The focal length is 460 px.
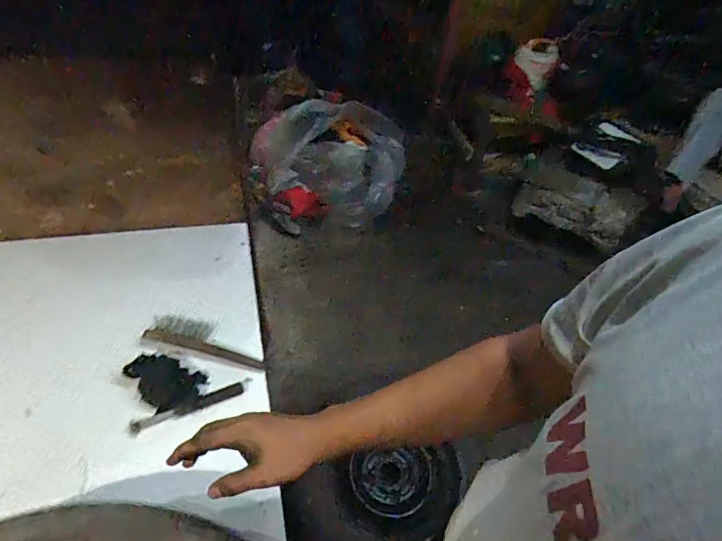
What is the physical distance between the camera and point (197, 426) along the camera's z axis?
2.300 feet

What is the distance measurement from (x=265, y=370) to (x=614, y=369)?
1.983 feet

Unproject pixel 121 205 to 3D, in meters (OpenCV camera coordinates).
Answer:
(-0.449, -0.123, 0.881)

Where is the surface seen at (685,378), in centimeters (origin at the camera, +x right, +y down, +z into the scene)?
(14.9, 5.0, 20.6)

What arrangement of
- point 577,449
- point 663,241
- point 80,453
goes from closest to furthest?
point 577,449 < point 663,241 < point 80,453

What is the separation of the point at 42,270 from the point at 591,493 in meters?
0.902

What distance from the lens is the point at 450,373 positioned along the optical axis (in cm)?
44.7

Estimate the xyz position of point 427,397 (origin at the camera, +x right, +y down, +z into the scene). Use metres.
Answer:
(0.065, 0.123, 0.443)

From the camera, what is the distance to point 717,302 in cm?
21.4

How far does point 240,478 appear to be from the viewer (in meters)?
0.437

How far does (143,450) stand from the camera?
67.1 centimetres

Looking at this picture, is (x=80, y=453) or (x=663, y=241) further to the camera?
(x=80, y=453)

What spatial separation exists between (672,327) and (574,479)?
3.61 inches

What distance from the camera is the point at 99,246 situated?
872 millimetres

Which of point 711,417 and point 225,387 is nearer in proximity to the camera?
point 711,417

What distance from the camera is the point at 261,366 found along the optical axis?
76.5 centimetres

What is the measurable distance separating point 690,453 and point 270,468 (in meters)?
0.351

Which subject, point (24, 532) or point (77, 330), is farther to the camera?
point (77, 330)

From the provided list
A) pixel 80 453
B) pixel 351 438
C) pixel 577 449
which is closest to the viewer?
pixel 577 449

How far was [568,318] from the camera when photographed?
329 millimetres

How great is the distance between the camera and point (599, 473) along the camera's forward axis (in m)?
0.218

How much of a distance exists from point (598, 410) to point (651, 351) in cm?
4.1

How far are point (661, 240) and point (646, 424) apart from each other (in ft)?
0.396
